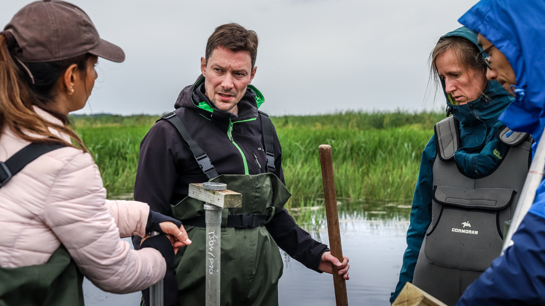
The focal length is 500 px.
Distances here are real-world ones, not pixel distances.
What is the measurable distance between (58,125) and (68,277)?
0.48 metres

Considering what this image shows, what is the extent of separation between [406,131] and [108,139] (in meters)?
7.89

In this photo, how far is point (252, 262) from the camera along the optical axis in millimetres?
2424

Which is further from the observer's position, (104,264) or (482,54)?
(482,54)

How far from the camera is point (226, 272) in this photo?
2366 mm

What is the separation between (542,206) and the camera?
117 centimetres

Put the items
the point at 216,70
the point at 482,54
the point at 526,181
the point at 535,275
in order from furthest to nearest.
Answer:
the point at 216,70 > the point at 482,54 > the point at 526,181 > the point at 535,275

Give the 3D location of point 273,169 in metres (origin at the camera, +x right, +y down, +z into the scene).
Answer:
(0.00, 0.09, 2.74)

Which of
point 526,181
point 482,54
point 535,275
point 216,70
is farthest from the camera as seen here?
point 216,70

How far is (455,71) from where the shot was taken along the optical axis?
8.00 ft

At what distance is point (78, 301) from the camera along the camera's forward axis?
5.32ft

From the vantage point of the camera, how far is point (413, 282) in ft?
8.22

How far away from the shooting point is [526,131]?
66.4 inches

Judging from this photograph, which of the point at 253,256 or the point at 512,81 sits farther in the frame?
the point at 253,256

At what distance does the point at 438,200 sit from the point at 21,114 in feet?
5.84

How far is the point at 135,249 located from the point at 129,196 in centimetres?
680

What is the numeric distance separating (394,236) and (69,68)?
5.94 metres

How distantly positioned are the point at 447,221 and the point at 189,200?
1.22m

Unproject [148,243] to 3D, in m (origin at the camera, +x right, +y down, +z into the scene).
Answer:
(-0.48, 0.35, 1.94)

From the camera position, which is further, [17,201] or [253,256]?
[253,256]

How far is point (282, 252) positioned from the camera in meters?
6.53

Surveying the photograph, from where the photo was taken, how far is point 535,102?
148 cm

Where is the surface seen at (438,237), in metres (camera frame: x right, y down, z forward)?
(0.78, 0.40, 2.34)
